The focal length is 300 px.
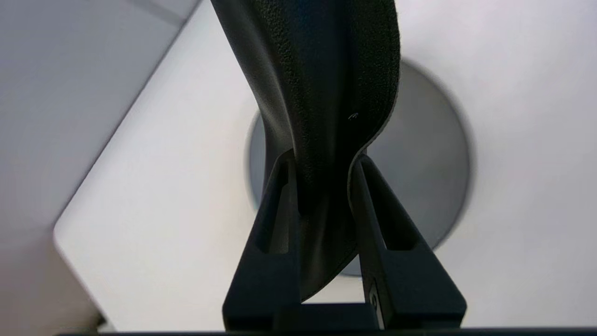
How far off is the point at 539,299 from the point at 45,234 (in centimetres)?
67.8

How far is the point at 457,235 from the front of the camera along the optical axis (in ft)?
0.954

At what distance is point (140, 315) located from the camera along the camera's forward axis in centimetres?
44.5

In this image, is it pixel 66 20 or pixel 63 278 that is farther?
pixel 63 278

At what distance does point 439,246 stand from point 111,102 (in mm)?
435

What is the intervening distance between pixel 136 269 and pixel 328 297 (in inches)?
11.49

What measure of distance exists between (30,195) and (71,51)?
0.752 ft

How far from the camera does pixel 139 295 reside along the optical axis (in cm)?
44.3

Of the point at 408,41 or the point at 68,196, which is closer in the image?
the point at 408,41

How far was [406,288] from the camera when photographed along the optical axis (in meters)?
0.066

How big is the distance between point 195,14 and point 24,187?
1.050ft

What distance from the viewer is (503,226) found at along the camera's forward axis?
0.277 meters

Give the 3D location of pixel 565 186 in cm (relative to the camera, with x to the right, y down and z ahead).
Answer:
(22.8, 1.3, 25.9)

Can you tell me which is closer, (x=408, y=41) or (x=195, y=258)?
(x=408, y=41)

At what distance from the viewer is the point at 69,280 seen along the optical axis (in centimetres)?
65.0

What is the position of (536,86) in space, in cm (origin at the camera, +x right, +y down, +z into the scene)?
(20.4, -7.5, 26.0)

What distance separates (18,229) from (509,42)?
65.8 cm

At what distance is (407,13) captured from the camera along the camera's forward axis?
0.956 ft

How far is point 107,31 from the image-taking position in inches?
12.73

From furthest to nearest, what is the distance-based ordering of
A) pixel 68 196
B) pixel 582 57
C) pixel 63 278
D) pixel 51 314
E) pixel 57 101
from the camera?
pixel 51 314
pixel 63 278
pixel 68 196
pixel 57 101
pixel 582 57

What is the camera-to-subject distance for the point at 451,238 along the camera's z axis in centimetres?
29.3

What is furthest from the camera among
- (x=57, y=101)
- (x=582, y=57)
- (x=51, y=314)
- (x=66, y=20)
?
(x=51, y=314)

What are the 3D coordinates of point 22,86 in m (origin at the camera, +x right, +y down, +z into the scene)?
(-0.284, -0.087, 0.303)
